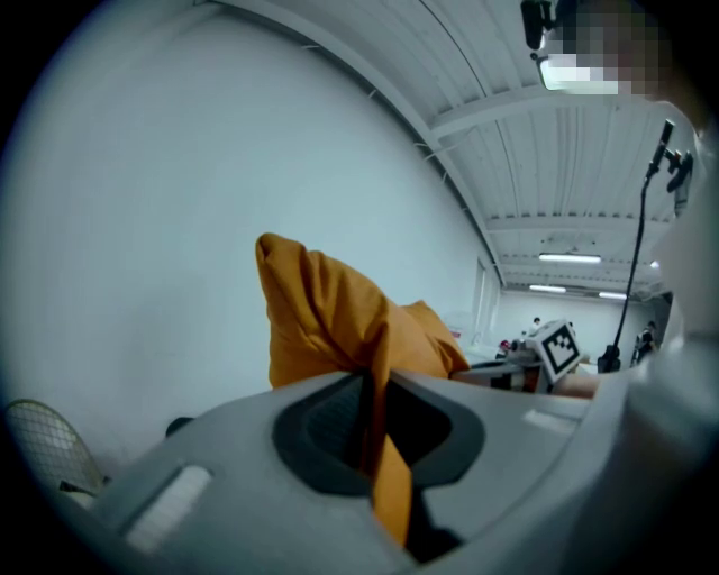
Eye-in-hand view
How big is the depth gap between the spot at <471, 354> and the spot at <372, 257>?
Roughly 116.0 cm

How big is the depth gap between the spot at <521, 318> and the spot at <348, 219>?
Roughly 285.3 cm

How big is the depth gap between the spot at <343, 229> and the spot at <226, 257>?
Roughly 35.0 cm

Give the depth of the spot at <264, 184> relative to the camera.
Roughly 60.7 cm

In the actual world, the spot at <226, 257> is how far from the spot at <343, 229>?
Roughly 58.4 cm

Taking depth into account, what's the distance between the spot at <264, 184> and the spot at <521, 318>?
Roughly 597.6 cm

